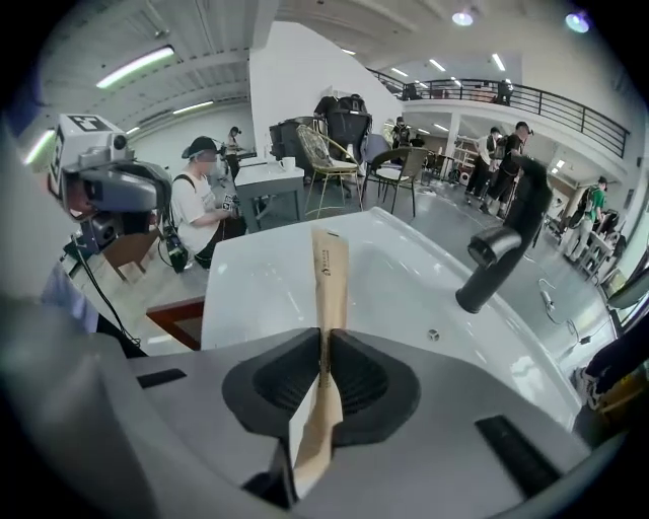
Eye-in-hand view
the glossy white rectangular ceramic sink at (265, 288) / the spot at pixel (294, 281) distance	4.9 centimeters
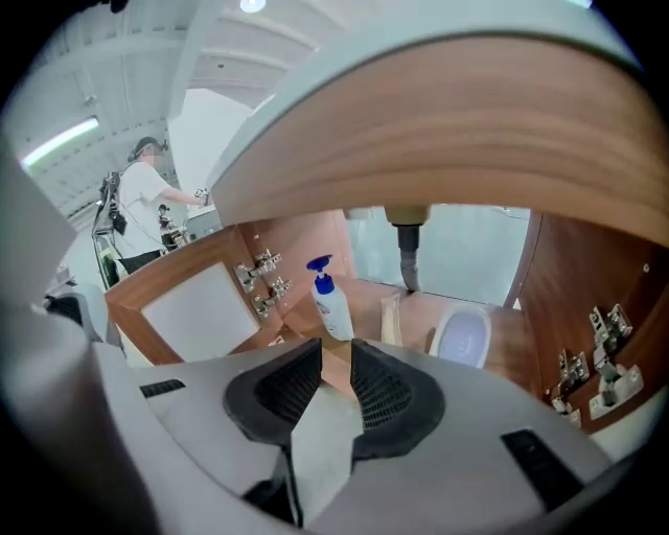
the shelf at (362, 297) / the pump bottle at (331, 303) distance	16.3 centimeters
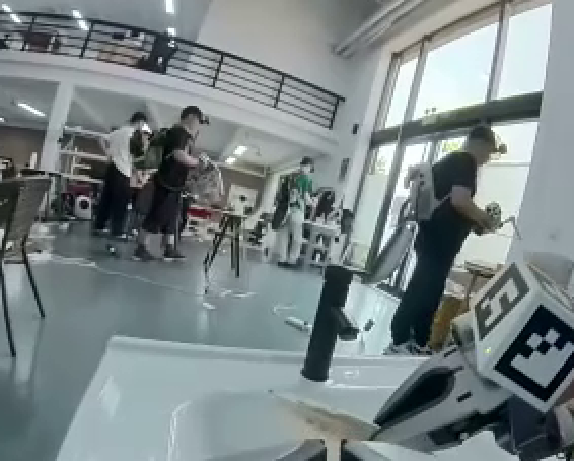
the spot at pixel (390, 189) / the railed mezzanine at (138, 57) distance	490.1 centimeters
